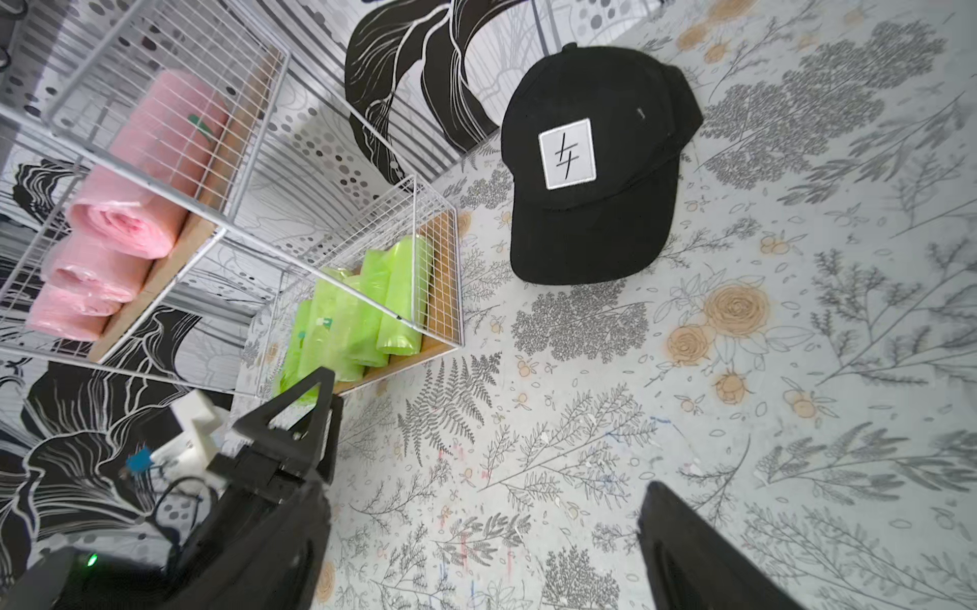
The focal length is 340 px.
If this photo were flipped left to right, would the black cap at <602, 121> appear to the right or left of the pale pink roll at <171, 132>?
left
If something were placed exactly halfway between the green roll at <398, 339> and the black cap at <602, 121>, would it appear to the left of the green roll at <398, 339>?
no
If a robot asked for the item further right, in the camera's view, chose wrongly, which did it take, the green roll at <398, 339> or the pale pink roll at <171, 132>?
the pale pink roll
